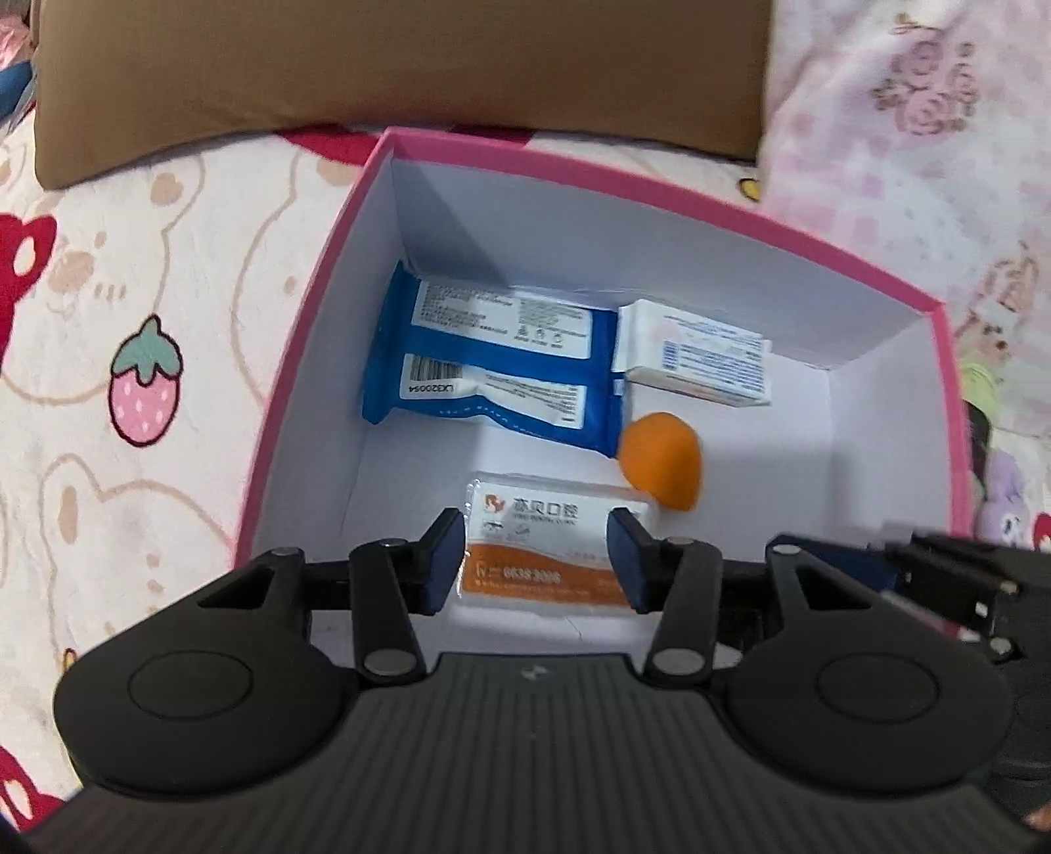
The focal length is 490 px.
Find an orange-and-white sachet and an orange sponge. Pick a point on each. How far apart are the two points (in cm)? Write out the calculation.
Orange-and-white sachet: pixel (548, 545), depth ≈ 20.4 cm
Orange sponge: pixel (660, 470), depth ≈ 22.3 cm
Difference across the image ≈ 6.0 cm
Depth difference = 22.3 - 20.4 = 1.9 cm
Total distance = √(difference across the image² + depth difference²) = √(6.0² + 1.9²) = 6.3 cm
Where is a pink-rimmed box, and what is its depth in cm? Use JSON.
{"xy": [321, 278], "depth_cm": 14.9}
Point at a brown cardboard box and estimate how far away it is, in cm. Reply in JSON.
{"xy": [393, 71], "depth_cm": 23.5}
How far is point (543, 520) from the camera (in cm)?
20.7
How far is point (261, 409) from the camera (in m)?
0.235
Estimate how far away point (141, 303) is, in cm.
23.7
